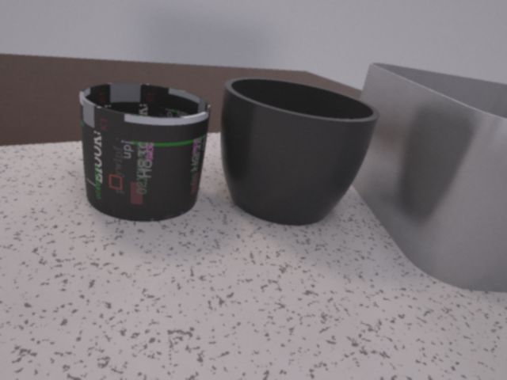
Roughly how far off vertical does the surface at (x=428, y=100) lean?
0 deg
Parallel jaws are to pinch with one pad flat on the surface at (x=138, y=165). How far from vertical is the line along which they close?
89 deg
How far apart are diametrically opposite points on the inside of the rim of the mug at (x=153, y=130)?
8.8 centimetres
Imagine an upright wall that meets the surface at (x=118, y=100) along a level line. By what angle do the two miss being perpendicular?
90 deg
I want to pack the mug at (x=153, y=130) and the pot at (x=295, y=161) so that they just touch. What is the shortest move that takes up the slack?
1.0 centimetres
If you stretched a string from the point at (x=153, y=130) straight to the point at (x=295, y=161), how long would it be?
9.8 centimetres
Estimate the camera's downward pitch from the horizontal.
26 deg
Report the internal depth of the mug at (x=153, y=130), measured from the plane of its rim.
7.3 centimetres
